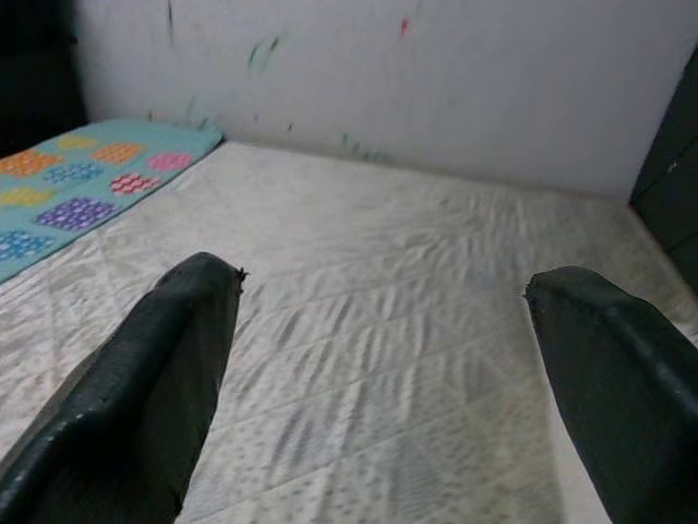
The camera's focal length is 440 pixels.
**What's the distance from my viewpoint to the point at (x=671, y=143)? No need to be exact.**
41 inches.

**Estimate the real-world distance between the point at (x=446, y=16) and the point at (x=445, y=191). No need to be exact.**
17 inches.

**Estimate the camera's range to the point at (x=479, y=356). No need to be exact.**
27 inches.

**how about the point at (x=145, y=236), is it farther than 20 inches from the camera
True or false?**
True.

